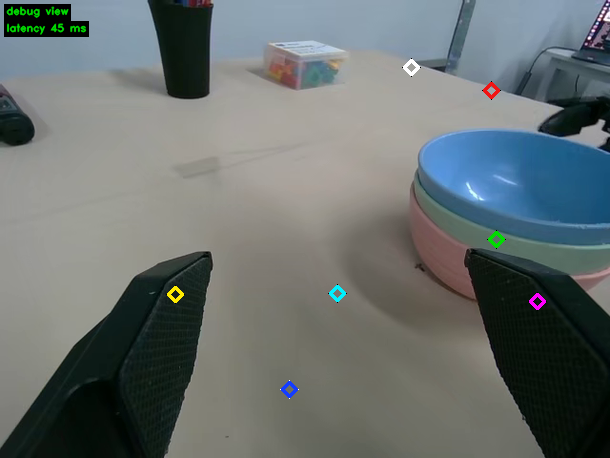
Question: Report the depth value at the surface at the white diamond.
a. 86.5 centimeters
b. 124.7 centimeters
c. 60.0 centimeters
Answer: a

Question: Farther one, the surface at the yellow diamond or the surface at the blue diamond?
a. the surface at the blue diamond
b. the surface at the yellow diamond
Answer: a

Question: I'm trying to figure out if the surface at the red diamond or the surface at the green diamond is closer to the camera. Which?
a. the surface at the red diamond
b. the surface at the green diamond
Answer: b

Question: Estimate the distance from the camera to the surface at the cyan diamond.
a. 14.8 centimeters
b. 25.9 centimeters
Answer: b

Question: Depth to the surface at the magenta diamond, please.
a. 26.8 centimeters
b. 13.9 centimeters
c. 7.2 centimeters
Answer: c

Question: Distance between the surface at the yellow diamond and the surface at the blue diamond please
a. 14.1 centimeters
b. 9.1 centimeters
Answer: a

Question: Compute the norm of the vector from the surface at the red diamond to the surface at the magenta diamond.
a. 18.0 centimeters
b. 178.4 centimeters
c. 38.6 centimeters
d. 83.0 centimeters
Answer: d

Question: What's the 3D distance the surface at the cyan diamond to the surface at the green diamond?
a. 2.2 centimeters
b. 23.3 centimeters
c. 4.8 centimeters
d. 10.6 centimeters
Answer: d

